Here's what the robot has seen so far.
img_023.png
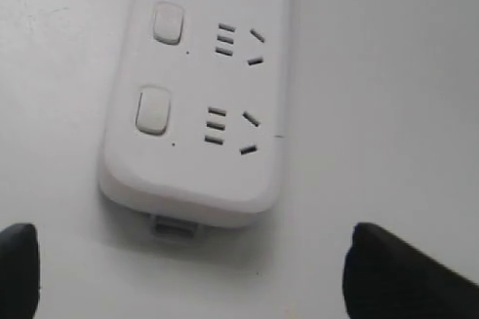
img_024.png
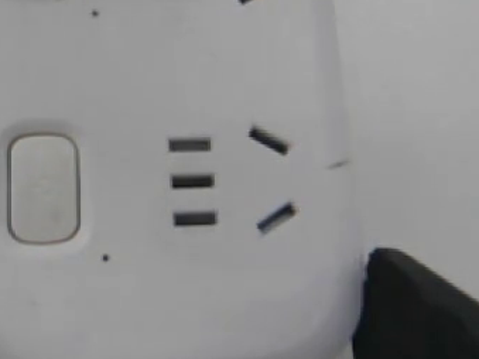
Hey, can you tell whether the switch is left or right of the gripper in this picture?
Left
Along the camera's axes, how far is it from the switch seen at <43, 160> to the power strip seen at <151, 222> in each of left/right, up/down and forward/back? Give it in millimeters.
Right 17 mm, then down 10 mm, then back 0 mm
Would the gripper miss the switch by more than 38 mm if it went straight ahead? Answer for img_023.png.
No
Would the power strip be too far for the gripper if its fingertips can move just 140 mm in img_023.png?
No
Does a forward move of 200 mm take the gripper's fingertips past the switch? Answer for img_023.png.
Yes
